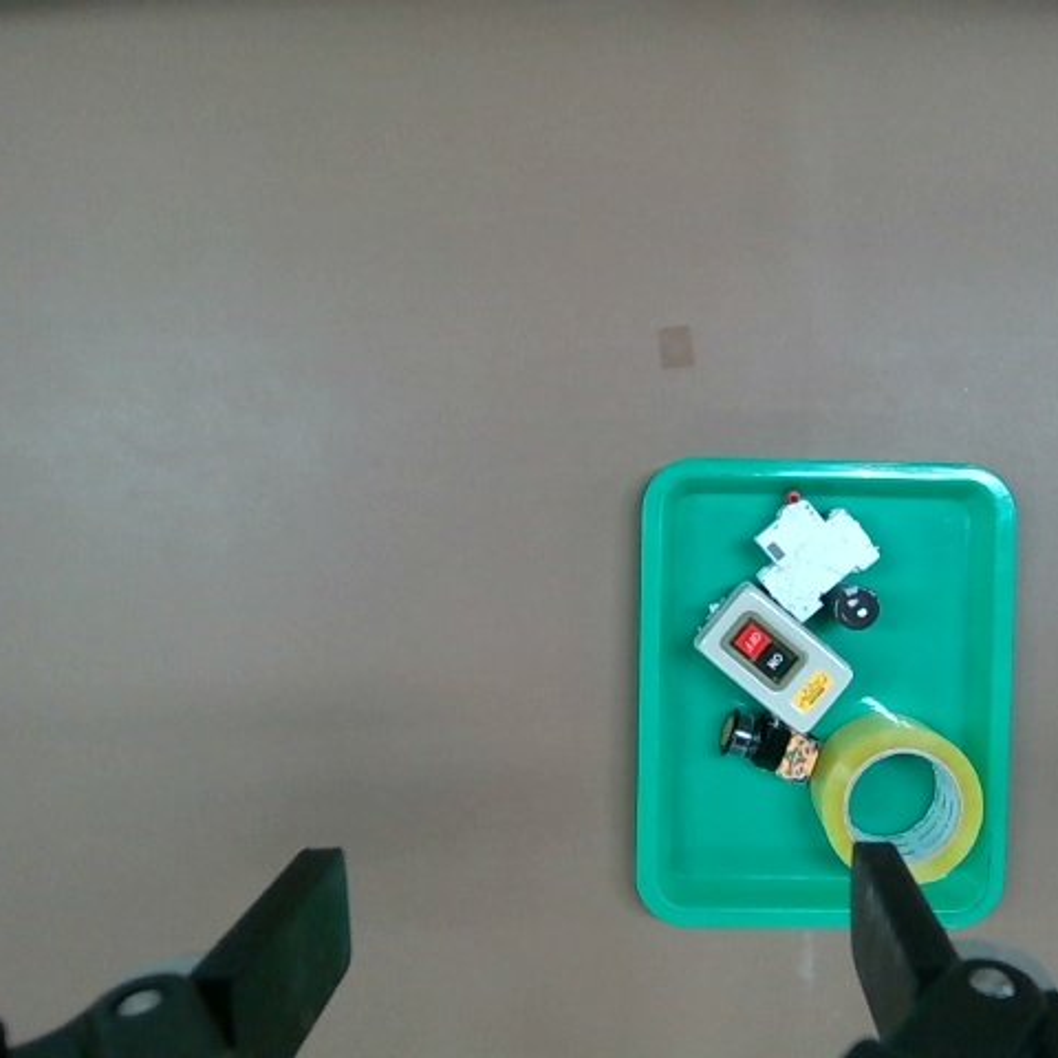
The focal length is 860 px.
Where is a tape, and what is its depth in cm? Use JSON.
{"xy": [942, 838], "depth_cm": 59.6}
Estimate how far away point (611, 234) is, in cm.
62.1
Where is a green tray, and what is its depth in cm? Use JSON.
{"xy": [730, 843], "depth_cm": 62.9}
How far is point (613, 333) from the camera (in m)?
0.62
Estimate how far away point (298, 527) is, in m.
0.62
